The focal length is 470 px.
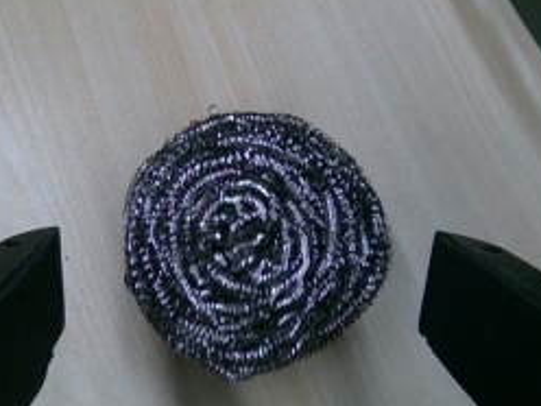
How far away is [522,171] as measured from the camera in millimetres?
146

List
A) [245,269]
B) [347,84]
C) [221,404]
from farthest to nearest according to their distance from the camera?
[347,84]
[221,404]
[245,269]

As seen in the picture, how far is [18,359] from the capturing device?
0.230 feet

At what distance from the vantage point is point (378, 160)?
14.3 centimetres

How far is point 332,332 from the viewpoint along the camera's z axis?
0.099m

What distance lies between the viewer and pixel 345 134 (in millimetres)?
144

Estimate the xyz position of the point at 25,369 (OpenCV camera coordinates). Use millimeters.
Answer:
(-40, 28, 72)

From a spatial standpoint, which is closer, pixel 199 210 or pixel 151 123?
pixel 199 210

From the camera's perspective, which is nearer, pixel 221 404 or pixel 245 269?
pixel 245 269

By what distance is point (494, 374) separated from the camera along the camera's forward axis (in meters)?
0.082

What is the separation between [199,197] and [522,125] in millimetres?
102

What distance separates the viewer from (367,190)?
10.3 centimetres

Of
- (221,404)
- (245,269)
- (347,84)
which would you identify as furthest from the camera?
(347,84)

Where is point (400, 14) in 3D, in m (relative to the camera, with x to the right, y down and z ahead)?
(0.038, -0.057, 0.153)

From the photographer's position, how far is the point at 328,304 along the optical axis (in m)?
0.098

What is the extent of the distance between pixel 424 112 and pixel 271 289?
0.081 m

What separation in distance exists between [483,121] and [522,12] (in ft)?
0.116

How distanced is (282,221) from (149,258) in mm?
29

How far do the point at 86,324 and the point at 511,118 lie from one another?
13.5cm

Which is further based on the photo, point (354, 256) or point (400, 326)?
point (400, 326)

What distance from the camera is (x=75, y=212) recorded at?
0.434ft

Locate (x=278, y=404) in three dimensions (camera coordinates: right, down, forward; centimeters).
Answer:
(0.2, 5.5, 12.8)

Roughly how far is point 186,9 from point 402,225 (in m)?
0.092
